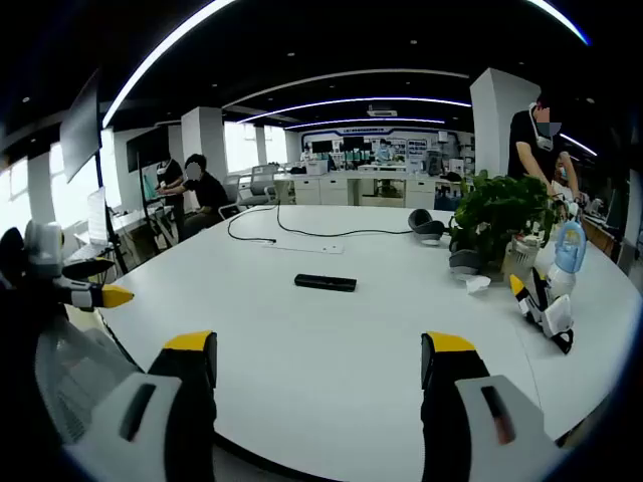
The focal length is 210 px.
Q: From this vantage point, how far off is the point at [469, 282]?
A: 42.0 cm
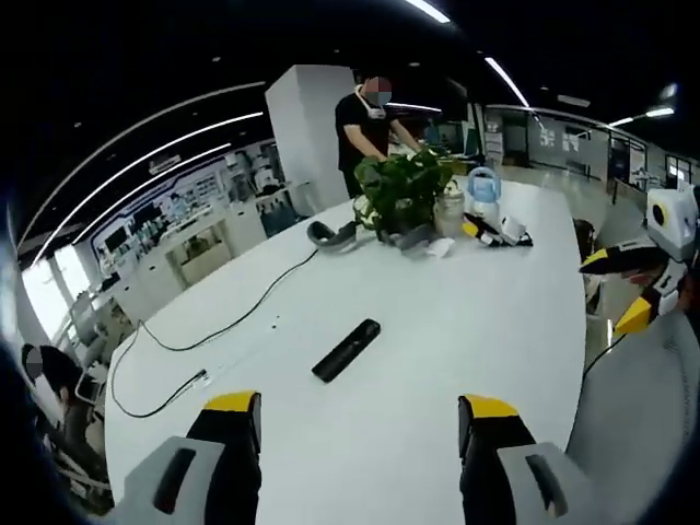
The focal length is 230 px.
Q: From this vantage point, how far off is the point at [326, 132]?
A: 206.7 cm
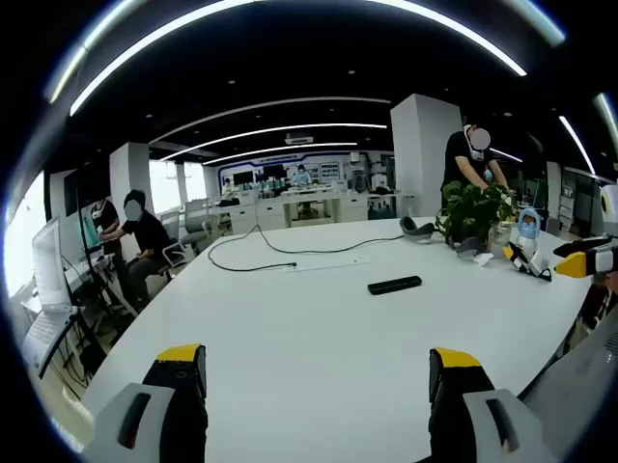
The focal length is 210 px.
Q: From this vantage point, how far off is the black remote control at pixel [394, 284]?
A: 49.6 cm
